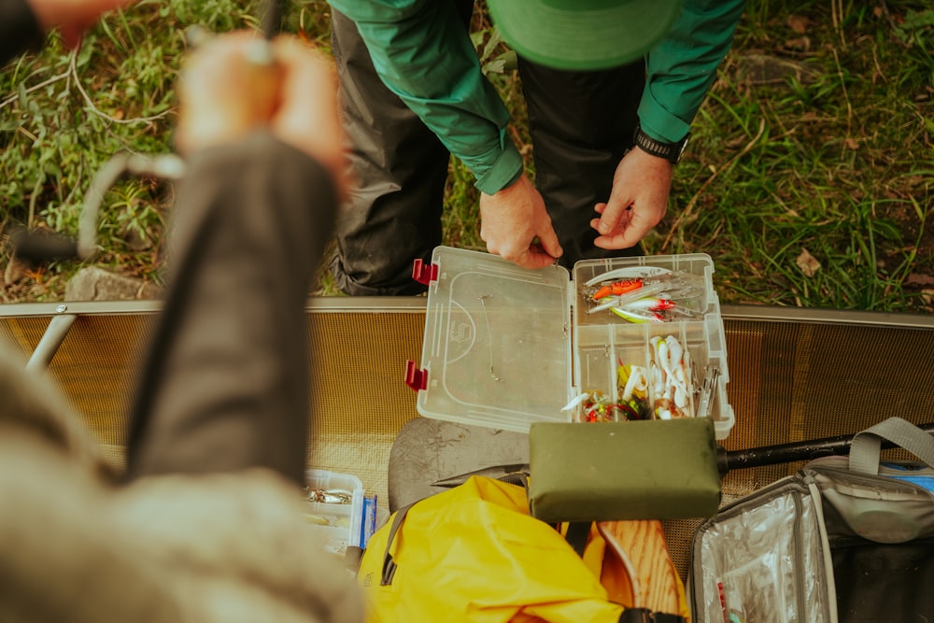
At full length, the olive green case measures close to 0.19 m.
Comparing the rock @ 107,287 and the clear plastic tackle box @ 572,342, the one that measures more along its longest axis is the clear plastic tackle box.
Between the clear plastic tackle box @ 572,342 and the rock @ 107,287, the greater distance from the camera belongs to the rock.
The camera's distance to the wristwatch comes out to 1.27 m.
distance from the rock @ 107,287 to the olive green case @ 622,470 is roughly 1.03 m
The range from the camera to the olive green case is 1.08 m.
